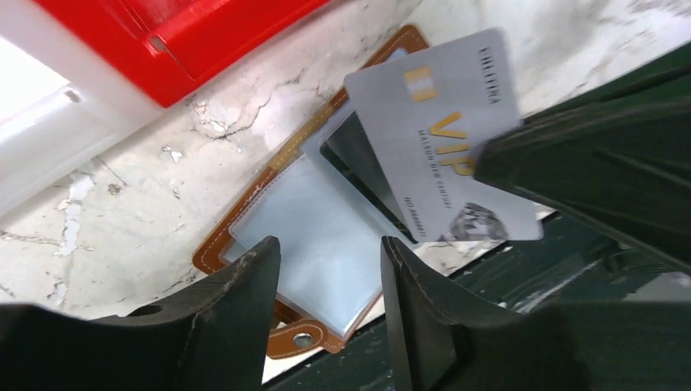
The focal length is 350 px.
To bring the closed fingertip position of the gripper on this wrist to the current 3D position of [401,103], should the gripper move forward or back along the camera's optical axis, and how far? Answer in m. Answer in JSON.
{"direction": "back", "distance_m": 0.025}

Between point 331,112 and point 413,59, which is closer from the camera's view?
point 413,59

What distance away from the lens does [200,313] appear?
0.229 feet

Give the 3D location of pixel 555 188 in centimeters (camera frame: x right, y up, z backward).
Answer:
(6.7, 0.4, -11.4)

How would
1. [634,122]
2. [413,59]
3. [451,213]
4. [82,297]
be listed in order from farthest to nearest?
[82,297] > [451,213] > [413,59] > [634,122]

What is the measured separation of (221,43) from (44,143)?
6.5 cm

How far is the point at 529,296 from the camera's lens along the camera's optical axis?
0.278 m

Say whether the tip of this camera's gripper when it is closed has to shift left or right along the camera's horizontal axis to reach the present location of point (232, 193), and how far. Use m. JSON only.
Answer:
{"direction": "left", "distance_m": 0.051}

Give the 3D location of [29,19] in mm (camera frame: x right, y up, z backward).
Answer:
(-73, 41, -80)

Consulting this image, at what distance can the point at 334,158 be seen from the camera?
0.575 feet

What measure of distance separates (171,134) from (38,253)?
0.080 m

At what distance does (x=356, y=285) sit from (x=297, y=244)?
1.73 inches

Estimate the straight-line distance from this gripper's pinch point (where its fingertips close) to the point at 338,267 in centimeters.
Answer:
4.8

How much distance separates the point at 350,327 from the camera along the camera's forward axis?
0.207m

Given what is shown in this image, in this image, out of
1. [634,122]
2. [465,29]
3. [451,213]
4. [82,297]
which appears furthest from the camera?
[465,29]

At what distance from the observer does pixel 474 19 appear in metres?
0.189

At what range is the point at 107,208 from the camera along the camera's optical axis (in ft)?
0.524

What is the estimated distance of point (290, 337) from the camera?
0.171 metres

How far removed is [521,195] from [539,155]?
1.7cm

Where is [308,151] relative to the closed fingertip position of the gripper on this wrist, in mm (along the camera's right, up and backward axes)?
(-13, 42, -24)

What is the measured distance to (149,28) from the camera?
10.3cm

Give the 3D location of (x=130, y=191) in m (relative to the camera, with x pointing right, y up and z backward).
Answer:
(-0.100, 0.004, -0.161)

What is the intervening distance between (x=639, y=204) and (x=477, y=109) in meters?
0.056

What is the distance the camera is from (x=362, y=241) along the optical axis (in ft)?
0.651

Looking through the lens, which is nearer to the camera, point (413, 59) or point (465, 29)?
point (413, 59)

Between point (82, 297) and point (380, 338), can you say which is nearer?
point (82, 297)

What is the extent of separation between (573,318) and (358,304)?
0.179m
